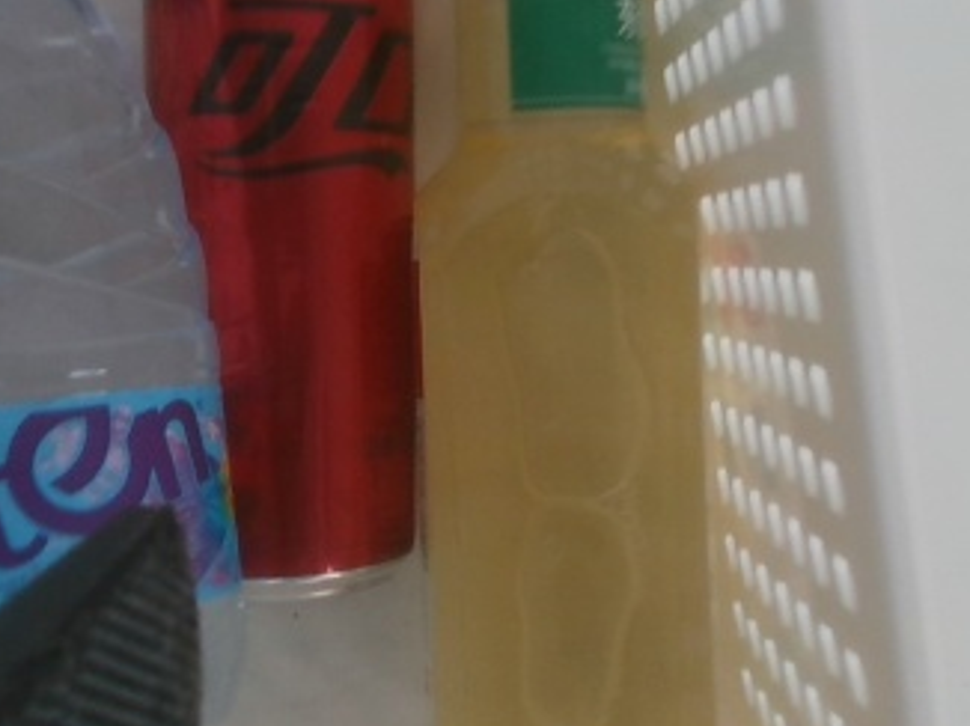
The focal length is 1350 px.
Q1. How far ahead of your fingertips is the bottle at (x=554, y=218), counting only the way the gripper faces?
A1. 0.142 metres.

